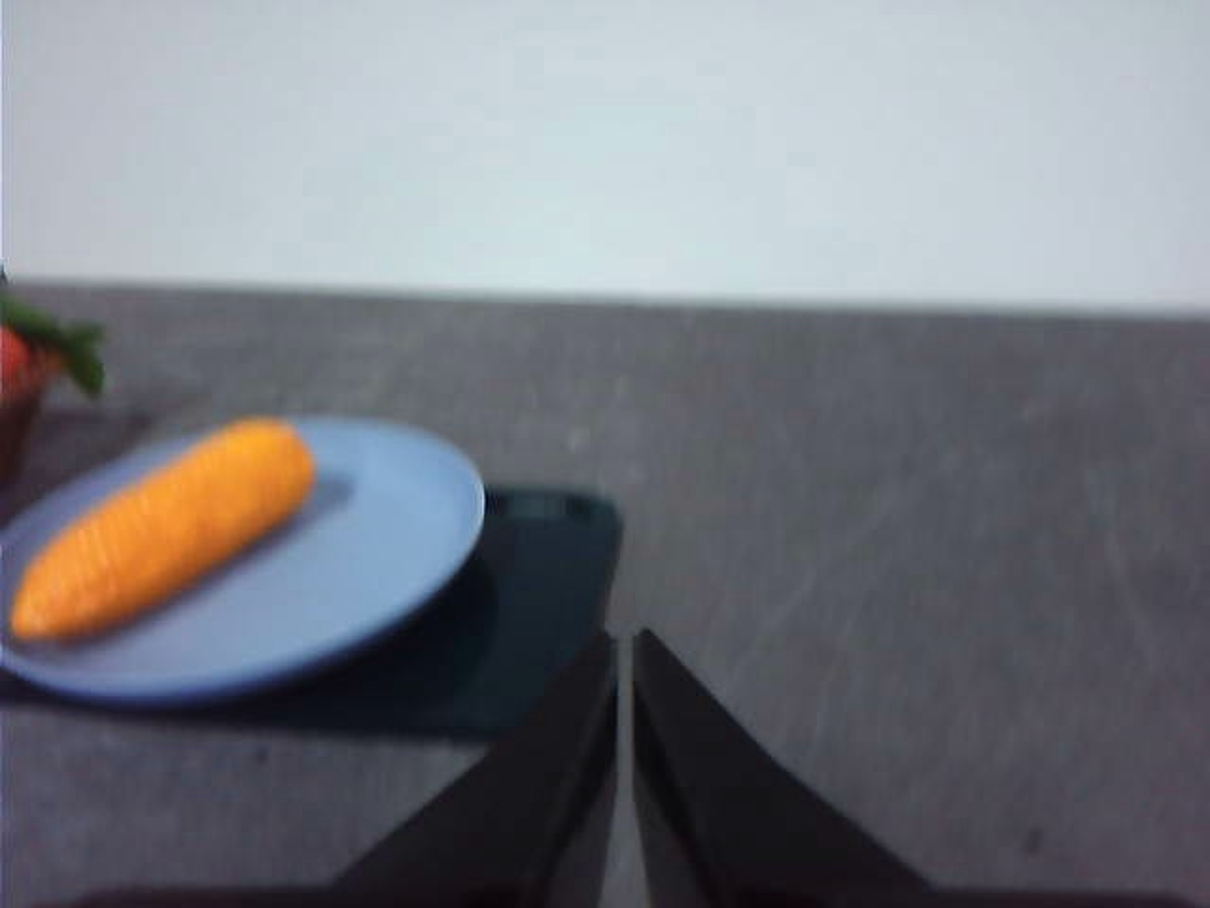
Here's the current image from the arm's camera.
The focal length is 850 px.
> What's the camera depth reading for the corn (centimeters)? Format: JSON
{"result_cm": 33.8}
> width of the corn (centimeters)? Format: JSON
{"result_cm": 4.6}
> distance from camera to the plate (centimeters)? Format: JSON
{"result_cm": 38.6}
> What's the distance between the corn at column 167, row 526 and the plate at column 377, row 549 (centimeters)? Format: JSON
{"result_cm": 8.5}
